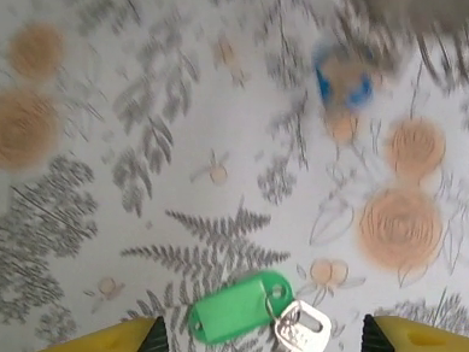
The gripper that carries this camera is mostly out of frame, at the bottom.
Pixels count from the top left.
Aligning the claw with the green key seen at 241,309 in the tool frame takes 1 centimetre to the left and 8 centimetres down.
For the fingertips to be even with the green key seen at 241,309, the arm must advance 9 centimetres.
